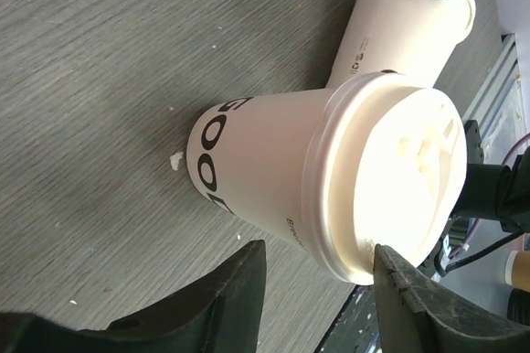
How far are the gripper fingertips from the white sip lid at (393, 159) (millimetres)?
44
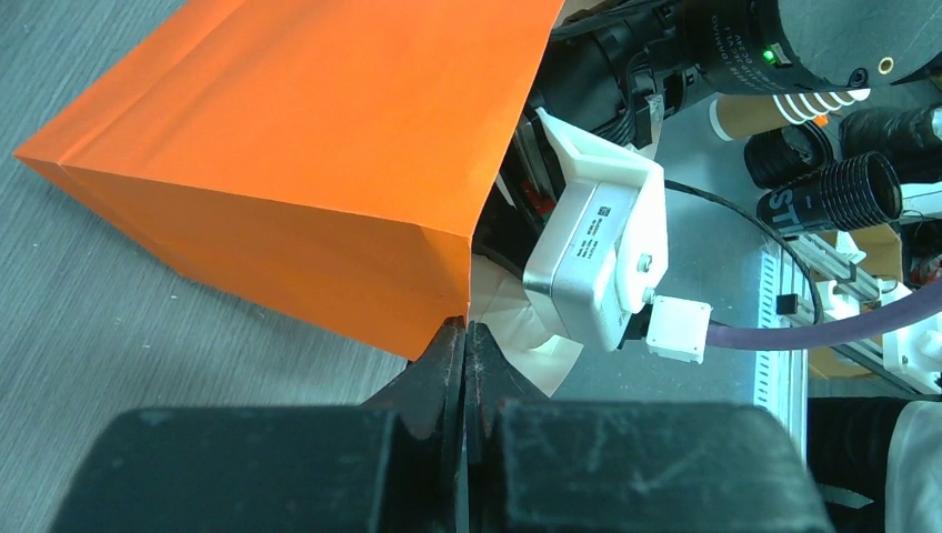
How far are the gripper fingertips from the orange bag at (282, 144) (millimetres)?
85
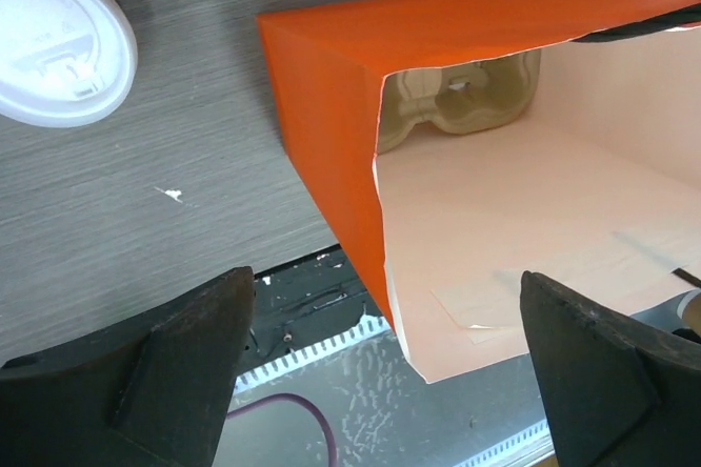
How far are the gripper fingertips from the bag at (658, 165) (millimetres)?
222
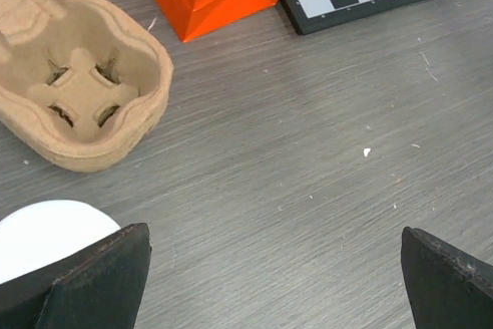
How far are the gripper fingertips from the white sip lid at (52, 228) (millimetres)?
181
